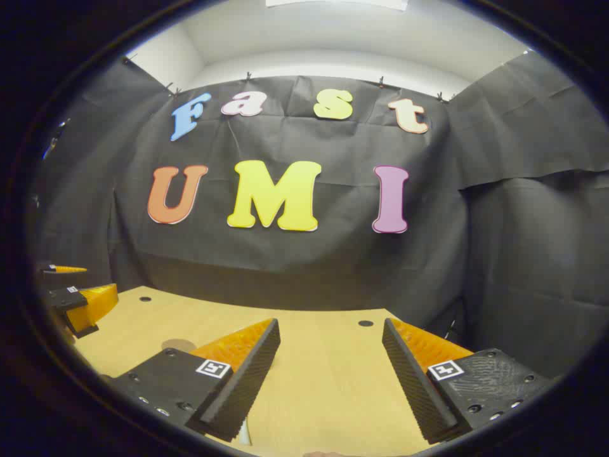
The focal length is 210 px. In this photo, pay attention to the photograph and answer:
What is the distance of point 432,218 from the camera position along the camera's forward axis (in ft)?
2.400

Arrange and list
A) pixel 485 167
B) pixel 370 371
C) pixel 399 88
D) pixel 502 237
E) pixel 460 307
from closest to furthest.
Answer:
pixel 370 371 → pixel 502 237 → pixel 485 167 → pixel 460 307 → pixel 399 88

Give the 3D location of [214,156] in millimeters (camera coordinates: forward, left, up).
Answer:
(820, 428, 374)

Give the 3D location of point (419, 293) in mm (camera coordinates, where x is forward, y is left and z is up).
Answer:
(711, -472, -311)

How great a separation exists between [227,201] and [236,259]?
0.266 m

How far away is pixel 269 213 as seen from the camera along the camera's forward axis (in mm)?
791

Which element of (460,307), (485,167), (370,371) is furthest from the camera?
(460,307)

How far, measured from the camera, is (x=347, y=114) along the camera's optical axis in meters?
0.860

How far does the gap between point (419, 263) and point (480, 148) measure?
664 millimetres

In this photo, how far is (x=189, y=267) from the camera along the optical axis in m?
0.725

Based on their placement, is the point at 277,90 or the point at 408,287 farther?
the point at 277,90

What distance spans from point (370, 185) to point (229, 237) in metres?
0.608

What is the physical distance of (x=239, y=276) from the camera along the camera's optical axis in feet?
2.422

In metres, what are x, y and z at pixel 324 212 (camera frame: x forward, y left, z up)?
(0.784, -0.077, 0.072)

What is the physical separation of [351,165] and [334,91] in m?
0.570

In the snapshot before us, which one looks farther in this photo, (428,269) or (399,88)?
(399,88)

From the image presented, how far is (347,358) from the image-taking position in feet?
1.294

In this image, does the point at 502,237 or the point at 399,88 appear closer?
the point at 502,237

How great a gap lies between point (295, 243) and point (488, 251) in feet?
2.522

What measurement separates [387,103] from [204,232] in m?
1.163

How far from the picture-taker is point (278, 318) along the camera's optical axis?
0.634 m

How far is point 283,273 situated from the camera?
74.5 cm

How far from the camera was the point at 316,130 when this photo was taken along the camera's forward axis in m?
0.852
